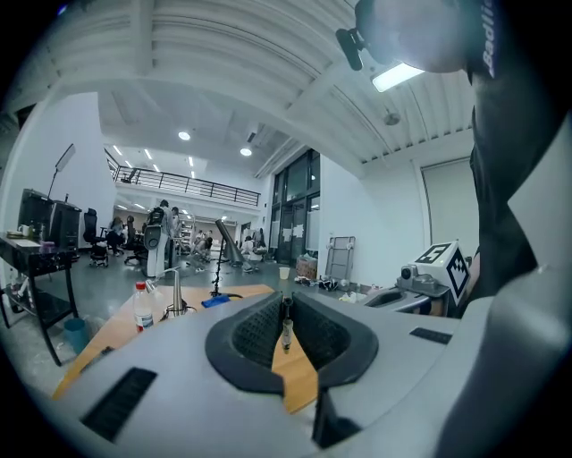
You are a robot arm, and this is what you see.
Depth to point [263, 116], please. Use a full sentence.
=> The depth of point [263, 116] is 1.3 m.
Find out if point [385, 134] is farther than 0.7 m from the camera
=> Yes.
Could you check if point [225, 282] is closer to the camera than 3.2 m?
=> Yes.
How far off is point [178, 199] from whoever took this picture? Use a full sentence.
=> Seen from the camera, point [178, 199] lies at a depth of 4.4 m.
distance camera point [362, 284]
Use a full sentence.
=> The picture puts point [362, 284] at a depth of 2.3 m.
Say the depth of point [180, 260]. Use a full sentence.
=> The distance between the lens and point [180, 260] is 3.4 m.
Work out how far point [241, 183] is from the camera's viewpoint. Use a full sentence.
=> Point [241, 183] is at a depth of 5.9 m.
